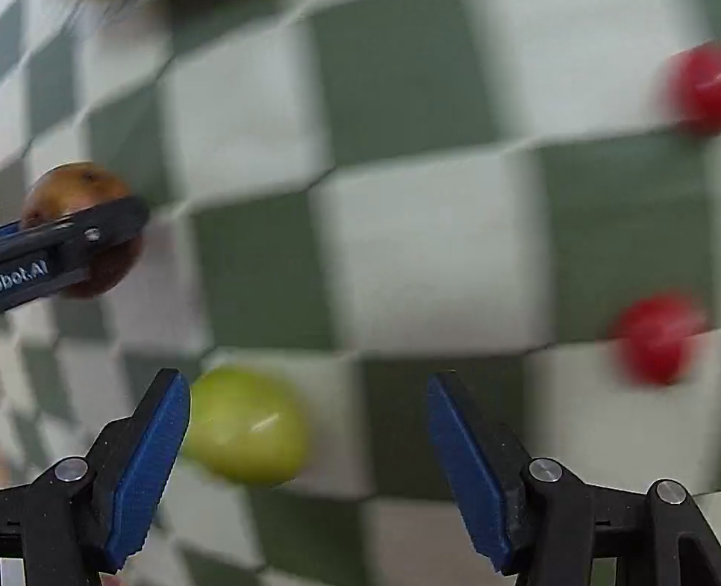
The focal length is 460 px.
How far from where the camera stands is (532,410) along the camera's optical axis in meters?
0.175

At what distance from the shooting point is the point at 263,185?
19.9cm

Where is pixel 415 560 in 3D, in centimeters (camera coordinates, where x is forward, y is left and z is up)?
(21.2, -3.2, -14.1)

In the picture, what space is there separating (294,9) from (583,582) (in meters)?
0.216

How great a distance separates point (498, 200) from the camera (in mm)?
164

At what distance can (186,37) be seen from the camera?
0.650ft

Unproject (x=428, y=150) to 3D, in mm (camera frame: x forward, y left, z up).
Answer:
(170, -27, 54)

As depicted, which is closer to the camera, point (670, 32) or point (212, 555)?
point (670, 32)

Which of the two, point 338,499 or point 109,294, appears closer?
point 338,499

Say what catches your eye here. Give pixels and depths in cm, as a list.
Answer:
- light green fruit (249, 428): 17.3 cm

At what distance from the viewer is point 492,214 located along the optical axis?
16.6 centimetres

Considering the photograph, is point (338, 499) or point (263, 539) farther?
point (263, 539)

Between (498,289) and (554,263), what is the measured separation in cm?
2.4

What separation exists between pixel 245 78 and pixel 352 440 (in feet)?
0.578

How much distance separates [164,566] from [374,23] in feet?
1.325

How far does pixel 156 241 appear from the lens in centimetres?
23.1

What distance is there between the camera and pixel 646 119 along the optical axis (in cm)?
13.6

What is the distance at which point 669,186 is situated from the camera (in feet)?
0.452
